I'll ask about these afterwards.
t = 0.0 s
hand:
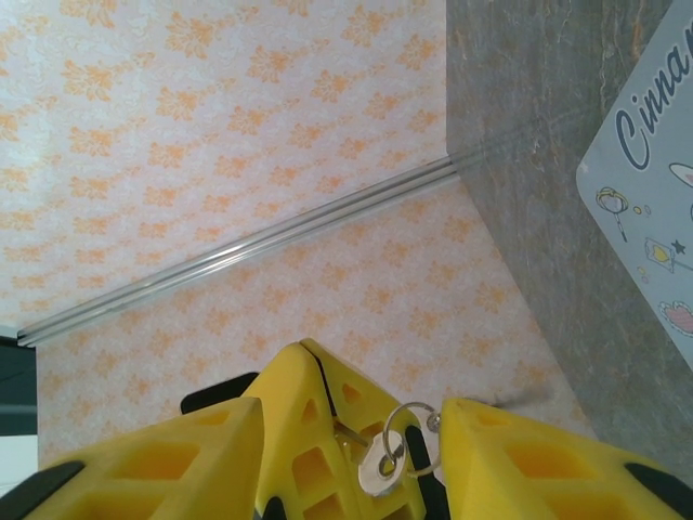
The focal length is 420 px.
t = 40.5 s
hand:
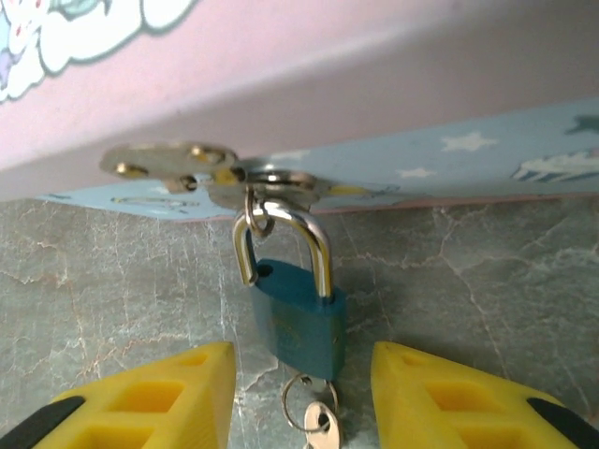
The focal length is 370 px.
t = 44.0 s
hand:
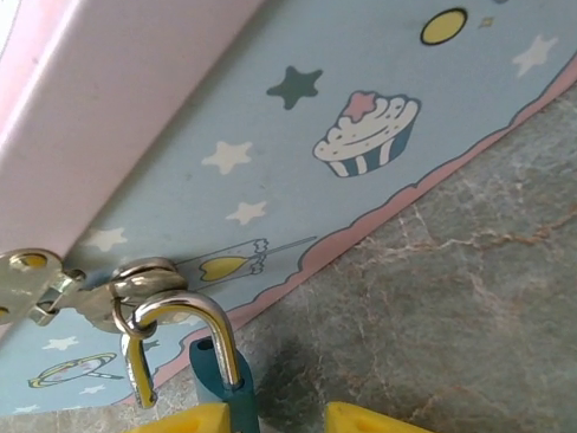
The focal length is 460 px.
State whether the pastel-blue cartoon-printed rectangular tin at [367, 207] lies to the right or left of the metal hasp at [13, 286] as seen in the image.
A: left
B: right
B: right
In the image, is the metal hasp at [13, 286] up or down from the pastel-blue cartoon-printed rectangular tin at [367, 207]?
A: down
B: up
A: down
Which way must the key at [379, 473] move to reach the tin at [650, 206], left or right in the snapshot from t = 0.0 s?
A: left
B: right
B: right
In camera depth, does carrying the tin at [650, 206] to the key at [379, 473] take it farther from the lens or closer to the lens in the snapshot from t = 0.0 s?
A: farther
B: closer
B: closer
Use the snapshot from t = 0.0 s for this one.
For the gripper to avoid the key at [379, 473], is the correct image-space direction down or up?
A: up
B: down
A: up
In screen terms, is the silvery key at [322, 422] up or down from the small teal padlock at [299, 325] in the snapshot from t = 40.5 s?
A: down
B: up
A: down
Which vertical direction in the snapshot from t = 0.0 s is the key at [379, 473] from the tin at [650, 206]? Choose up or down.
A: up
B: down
B: down
